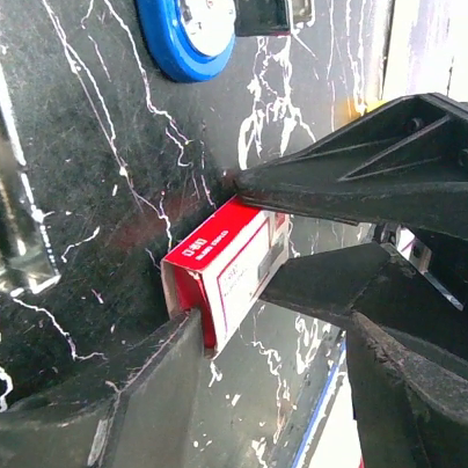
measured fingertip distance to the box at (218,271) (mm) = 24
